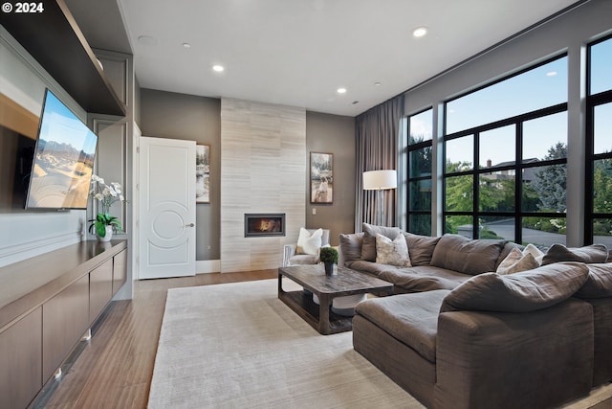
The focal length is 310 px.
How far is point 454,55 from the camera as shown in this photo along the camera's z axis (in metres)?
3.85

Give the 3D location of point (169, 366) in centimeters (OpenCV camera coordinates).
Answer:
(-93, 110, 208)

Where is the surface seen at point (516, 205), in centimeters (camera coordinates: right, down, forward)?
(252, 1, 365)

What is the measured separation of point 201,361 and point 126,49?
11.4ft

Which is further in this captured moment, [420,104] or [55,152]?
[420,104]

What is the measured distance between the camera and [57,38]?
2.06 meters

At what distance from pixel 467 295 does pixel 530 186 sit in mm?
2807

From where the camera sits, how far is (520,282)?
5.01ft

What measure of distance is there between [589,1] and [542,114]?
1.04m

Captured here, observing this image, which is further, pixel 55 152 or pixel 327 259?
pixel 327 259

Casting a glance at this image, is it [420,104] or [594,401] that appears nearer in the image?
[594,401]

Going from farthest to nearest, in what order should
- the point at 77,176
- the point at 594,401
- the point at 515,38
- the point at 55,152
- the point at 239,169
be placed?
the point at 239,169 > the point at 515,38 > the point at 77,176 > the point at 55,152 > the point at 594,401

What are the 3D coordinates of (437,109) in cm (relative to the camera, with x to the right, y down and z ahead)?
(198, -143, 460)

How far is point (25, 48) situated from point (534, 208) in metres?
4.89

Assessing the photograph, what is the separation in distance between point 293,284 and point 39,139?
319 centimetres

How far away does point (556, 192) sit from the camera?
10.7 feet

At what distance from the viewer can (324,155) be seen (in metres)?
6.29

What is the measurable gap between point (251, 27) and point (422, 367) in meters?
3.44

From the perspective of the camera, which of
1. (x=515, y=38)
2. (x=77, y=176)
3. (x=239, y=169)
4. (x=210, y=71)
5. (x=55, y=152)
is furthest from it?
(x=239, y=169)

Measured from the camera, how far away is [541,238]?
3.40 metres

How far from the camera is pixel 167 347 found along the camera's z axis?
2363 millimetres

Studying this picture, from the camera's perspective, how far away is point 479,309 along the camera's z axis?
1.51 meters

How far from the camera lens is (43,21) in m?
1.88
